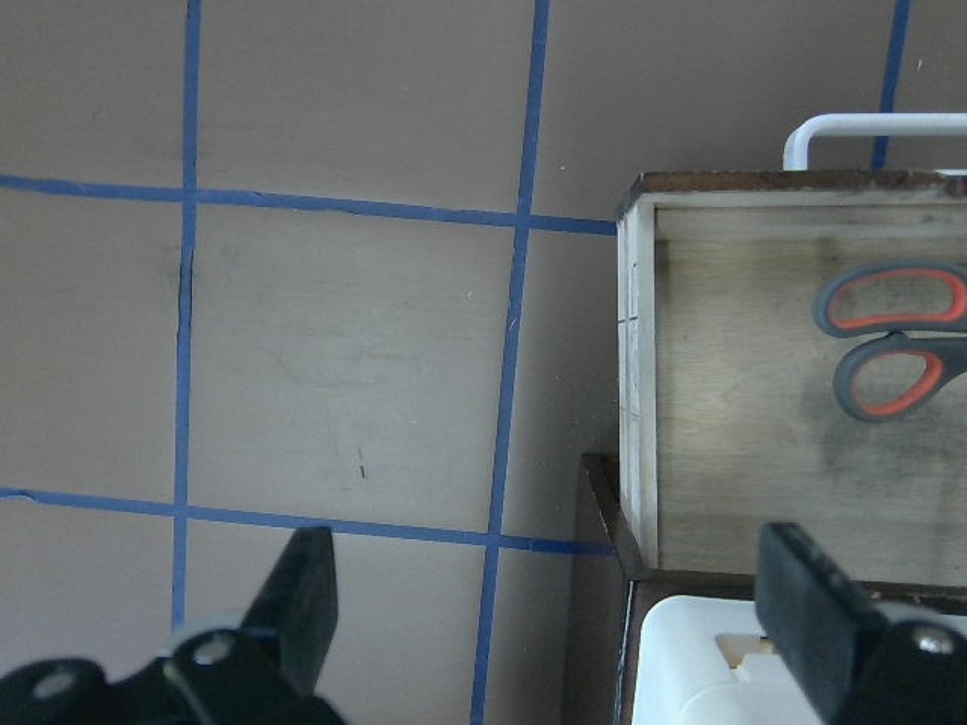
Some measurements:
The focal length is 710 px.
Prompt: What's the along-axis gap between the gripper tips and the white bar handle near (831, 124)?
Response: 222 millimeters.

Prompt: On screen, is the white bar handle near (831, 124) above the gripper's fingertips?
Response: Yes.

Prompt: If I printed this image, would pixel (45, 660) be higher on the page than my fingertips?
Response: No.

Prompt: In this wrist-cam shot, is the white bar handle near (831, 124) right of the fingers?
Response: Yes.

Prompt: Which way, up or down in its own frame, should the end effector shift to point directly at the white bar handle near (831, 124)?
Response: Up.

